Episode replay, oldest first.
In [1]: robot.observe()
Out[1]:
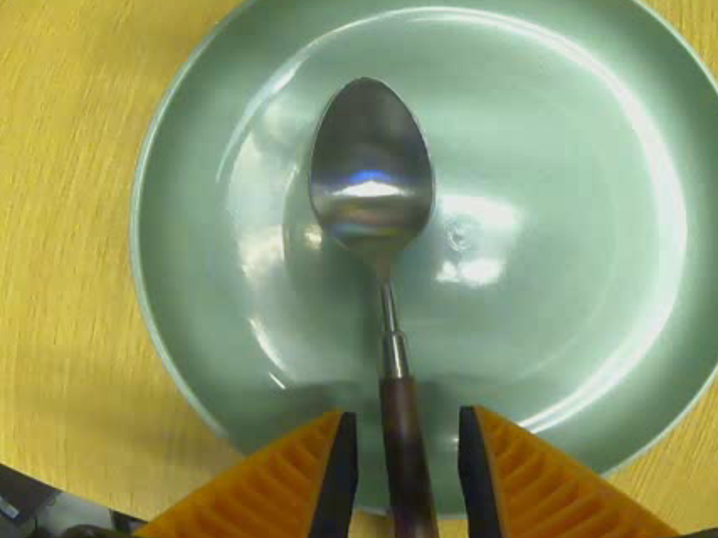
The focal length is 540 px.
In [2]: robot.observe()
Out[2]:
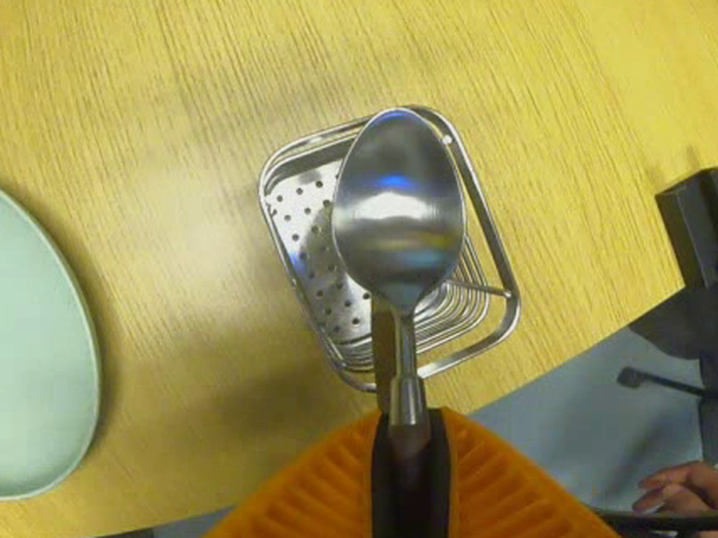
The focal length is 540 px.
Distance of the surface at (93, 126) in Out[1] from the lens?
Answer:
170 mm
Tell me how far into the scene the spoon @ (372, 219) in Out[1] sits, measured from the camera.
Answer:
152 mm
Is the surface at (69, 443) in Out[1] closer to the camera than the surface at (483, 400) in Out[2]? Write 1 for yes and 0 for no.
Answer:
1
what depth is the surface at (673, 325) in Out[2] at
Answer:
1201 mm
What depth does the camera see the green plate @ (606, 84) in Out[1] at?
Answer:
161 mm
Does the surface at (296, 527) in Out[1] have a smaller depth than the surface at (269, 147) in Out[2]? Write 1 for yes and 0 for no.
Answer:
1
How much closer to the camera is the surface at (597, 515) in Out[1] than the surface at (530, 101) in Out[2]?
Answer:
211 mm
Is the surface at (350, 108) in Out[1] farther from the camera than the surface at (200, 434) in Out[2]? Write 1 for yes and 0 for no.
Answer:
0
